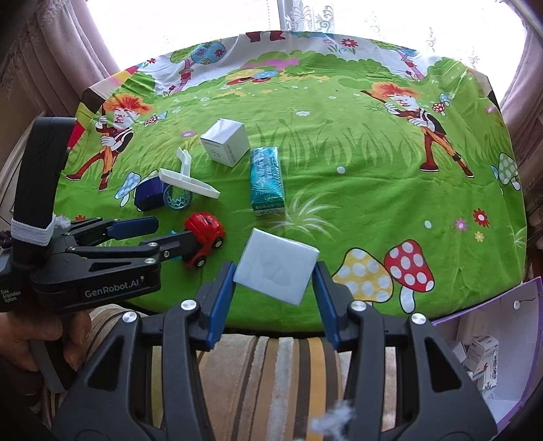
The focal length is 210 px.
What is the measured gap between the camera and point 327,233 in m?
0.197

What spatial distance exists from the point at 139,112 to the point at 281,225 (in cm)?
43.7

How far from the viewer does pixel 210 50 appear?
432 millimetres

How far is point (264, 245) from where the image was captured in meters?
0.114

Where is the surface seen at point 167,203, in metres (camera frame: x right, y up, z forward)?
(-0.122, 0.008, 0.215)

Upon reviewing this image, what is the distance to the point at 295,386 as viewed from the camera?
94 mm

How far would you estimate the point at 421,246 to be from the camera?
0.176m

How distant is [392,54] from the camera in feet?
1.217

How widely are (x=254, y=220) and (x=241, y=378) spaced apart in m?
0.149

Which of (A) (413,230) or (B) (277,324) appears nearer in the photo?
(B) (277,324)

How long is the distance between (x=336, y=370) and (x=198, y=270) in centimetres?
15.3

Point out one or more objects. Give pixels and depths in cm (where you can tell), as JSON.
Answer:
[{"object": "green cartoon cloth", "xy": [338, 152], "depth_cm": 24.4}, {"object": "pale white box", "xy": [277, 270], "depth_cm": 10.8}, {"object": "striped cushion", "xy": [271, 372], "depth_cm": 10.5}, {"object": "purple-edged container", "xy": [517, 345]}]

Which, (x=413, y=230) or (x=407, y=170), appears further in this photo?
(x=407, y=170)

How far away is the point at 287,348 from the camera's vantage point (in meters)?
0.127

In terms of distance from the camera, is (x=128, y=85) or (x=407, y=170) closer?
(x=407, y=170)

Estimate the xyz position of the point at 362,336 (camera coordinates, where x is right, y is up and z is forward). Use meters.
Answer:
(0.029, -0.042, 0.057)

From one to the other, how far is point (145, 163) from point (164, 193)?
12.1cm

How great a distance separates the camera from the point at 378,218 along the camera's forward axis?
19.7 centimetres
